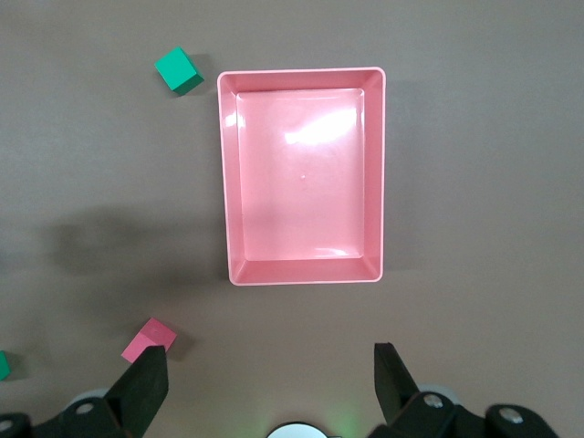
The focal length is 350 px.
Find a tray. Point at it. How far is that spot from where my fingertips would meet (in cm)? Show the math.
Where the fingertips would meet: at (270, 349), depth ~ 16.4 cm
Tray: at (301, 268), depth ~ 61.4 cm
Ahead = object depth - fingertip depth = 61.4 - 16.4 = 45.0 cm
Right of the fingertips ~ 2.4 cm
Down from the fingertips ~ 2.4 cm
Straight-line distance = sqrt(ahead**2 + right**2 + down**2) = sqrt(45.0**2 + 2.4**2 + 2.4**2) = 45.1 cm
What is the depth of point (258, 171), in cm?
62.4
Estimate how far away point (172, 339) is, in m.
0.67
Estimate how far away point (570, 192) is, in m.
0.63
